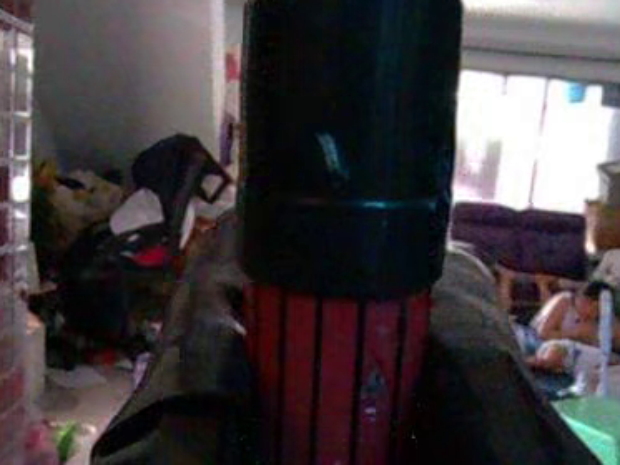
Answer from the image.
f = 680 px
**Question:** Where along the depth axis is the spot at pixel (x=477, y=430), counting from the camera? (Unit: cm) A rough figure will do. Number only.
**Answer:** 6

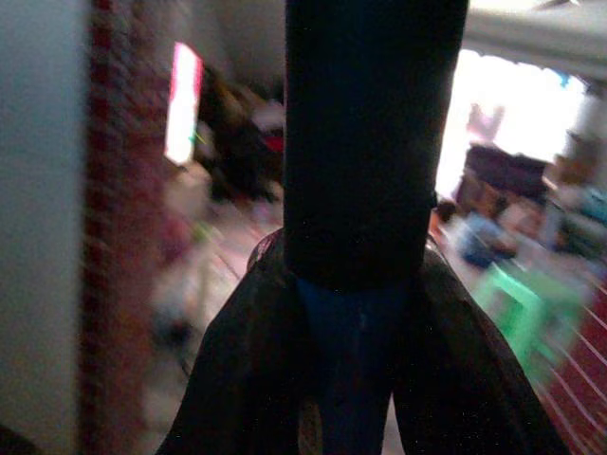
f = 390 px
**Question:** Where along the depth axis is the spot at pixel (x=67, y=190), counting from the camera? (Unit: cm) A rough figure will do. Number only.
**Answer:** 60

